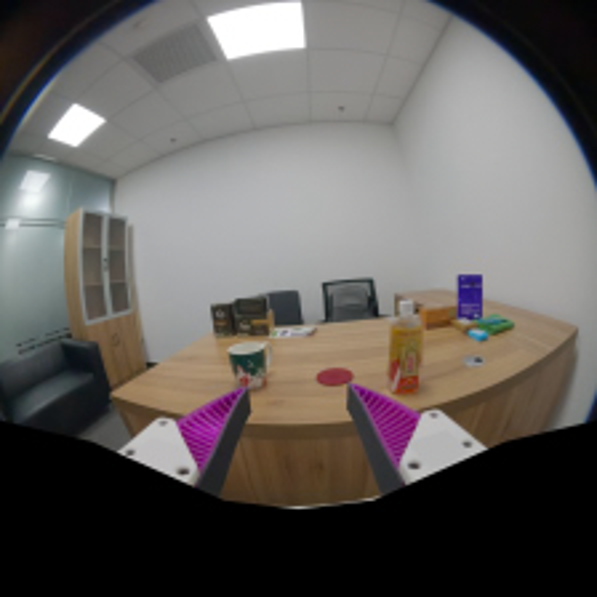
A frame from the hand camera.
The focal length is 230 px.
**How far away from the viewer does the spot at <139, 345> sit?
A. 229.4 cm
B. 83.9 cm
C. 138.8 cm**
A

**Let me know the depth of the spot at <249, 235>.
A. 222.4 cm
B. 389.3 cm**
A

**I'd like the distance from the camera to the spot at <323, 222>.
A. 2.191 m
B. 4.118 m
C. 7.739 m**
A

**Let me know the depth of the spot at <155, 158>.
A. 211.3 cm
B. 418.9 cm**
A

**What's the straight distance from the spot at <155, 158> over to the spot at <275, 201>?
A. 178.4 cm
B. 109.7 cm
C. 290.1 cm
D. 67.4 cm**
A

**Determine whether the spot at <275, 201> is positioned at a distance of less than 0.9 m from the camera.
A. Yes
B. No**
B

